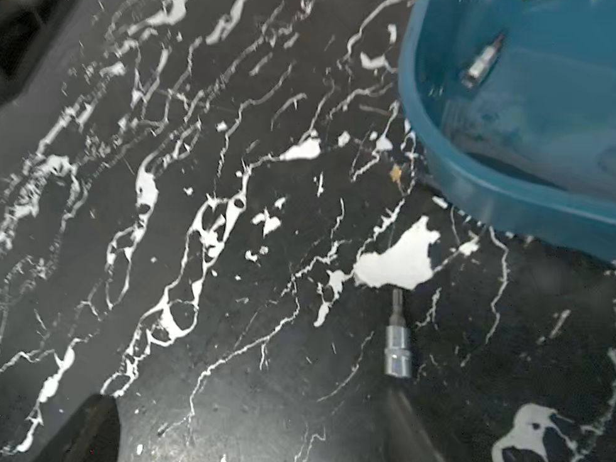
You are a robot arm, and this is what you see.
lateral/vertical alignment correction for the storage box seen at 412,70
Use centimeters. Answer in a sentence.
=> Along its own axes, the gripper should go toward the storage box seen at 412,70 by 5.8 centimetres to the right and 5.0 centimetres up.
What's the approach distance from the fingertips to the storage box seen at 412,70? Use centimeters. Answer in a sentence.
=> In the gripper's forward direction, the gap from the tips to the storage box seen at 412,70 measures 9.3 centimetres.
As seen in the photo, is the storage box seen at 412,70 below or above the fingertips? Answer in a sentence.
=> In the photo, the storage box seen at 412,70 is above the fingertips.
